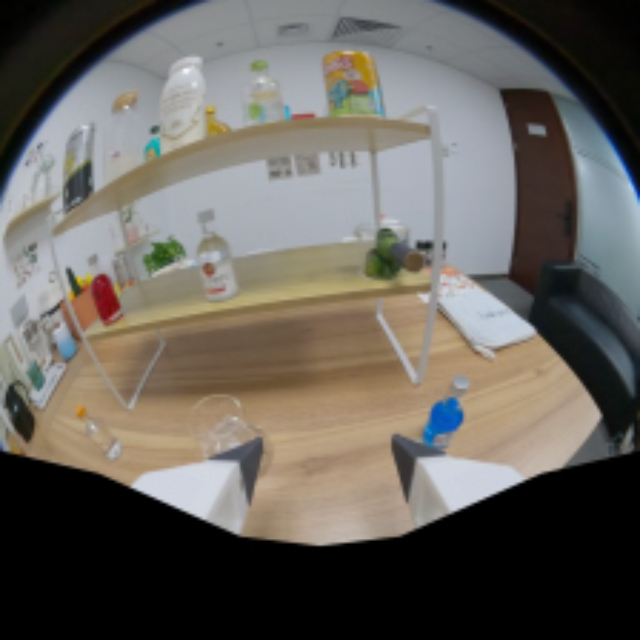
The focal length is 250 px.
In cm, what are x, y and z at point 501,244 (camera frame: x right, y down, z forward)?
(207.6, -88.9, 219.1)

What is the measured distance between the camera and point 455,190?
1863 millimetres

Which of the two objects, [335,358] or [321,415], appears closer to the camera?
[321,415]

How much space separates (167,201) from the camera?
65.38 inches

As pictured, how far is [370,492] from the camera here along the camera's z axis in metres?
0.211

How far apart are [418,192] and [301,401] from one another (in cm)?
217.4

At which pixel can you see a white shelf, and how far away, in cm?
(258, 150), 23.3 cm

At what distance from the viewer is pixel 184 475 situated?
72mm

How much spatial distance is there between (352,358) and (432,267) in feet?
0.693

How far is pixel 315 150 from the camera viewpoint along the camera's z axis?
297 mm

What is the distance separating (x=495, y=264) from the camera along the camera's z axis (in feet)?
7.624

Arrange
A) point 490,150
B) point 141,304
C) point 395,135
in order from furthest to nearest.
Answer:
point 490,150, point 141,304, point 395,135

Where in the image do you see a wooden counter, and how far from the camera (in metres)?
(330, 372), 0.379 metres

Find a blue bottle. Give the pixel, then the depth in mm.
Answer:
(444, 418), 219 mm

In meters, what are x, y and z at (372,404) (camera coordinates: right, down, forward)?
(0.071, 0.111, 0.318)

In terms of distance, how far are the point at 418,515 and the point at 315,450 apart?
211mm

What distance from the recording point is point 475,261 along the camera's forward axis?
228.3 centimetres

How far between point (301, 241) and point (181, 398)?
6.122 ft

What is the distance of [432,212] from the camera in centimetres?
197.4

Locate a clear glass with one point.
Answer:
(218,421)

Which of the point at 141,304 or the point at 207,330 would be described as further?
the point at 207,330
